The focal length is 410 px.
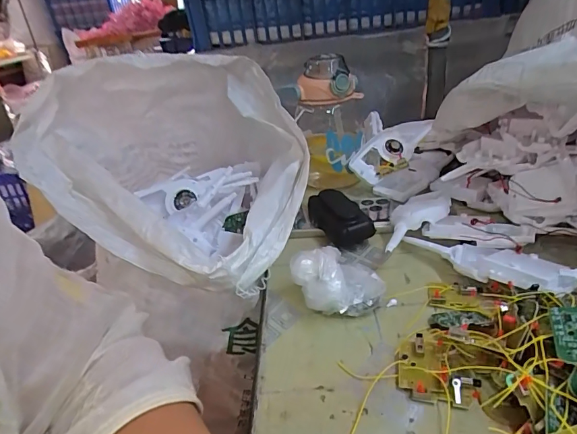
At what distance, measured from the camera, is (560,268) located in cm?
33.8

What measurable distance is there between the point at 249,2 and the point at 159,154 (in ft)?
2.062

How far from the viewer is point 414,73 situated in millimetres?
917

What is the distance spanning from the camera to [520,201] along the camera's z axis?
42.8cm

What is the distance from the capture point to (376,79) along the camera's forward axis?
3.036 ft

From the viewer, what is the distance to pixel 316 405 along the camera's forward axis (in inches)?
11.56

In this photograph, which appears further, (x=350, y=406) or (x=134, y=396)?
(x=350, y=406)

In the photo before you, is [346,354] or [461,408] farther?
[346,354]

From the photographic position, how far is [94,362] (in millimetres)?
268

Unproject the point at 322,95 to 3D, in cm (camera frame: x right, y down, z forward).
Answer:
(4.7, -16.7, 55.7)

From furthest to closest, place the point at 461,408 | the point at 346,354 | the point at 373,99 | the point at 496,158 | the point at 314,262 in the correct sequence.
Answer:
the point at 373,99, the point at 496,158, the point at 314,262, the point at 346,354, the point at 461,408

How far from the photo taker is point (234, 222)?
1.791ft

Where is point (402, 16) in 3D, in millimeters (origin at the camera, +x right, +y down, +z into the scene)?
(298, -521, 1036)

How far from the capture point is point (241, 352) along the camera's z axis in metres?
0.464

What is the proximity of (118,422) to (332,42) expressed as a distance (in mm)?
1033

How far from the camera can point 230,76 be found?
1.862ft

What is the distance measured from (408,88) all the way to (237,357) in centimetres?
82.6

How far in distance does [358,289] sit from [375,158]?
0.311 m

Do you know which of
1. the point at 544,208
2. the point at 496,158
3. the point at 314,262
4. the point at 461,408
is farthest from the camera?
the point at 496,158

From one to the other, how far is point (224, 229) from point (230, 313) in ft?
0.480

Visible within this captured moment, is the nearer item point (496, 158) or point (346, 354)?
point (346, 354)

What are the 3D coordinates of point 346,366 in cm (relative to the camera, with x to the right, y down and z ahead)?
(4.6, 11.7, 32.2)

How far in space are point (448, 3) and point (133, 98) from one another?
1.543 feet
